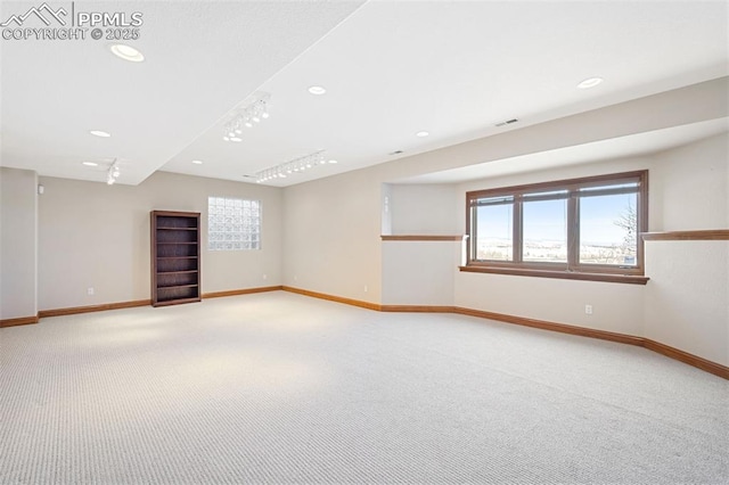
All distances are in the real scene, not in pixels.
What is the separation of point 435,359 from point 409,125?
265 centimetres

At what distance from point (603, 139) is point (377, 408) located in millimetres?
3431

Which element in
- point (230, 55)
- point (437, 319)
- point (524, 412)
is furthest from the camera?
point (437, 319)

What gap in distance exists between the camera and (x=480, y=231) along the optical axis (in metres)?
5.78

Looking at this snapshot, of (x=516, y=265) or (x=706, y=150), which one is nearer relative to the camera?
(x=706, y=150)

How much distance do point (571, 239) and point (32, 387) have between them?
6221 mm

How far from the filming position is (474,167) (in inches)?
184

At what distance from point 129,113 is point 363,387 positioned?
3013mm

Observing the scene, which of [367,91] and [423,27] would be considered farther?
[367,91]

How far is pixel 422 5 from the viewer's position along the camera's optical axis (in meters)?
1.89

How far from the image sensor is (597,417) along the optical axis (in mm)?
2359

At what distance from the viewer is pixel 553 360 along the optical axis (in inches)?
136

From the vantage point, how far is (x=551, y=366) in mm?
3309

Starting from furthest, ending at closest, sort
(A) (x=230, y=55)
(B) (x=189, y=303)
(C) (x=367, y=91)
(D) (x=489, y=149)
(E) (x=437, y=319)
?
1. (B) (x=189, y=303)
2. (E) (x=437, y=319)
3. (D) (x=489, y=149)
4. (C) (x=367, y=91)
5. (A) (x=230, y=55)

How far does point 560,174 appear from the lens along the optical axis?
4.72 meters

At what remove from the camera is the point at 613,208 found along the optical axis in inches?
173

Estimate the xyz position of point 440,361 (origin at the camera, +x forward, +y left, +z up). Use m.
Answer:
(3.44, -0.79, -1.24)

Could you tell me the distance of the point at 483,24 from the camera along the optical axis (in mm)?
2053

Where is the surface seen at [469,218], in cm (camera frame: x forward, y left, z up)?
(584, -187, 43)

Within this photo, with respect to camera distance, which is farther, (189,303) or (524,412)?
(189,303)

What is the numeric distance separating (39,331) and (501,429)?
5852 mm

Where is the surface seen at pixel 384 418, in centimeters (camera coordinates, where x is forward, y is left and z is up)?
(234, -14, -125)

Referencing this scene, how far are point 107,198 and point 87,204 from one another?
307 mm
